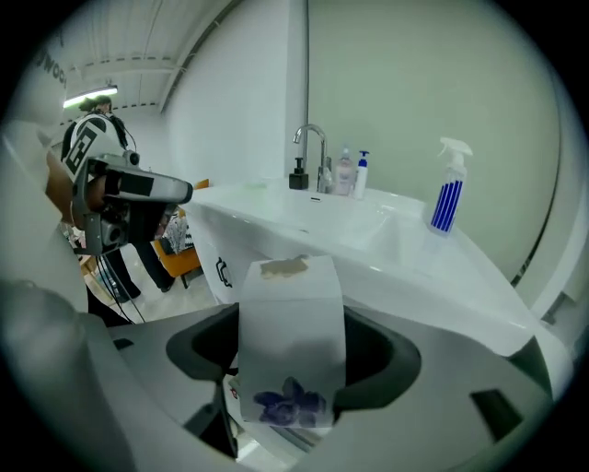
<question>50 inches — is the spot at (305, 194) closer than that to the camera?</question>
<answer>Yes</answer>
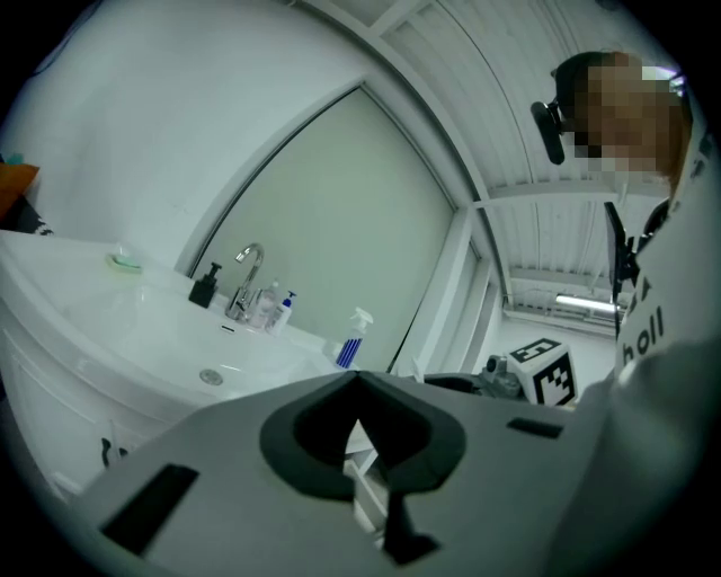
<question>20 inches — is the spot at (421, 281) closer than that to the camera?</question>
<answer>No</answer>
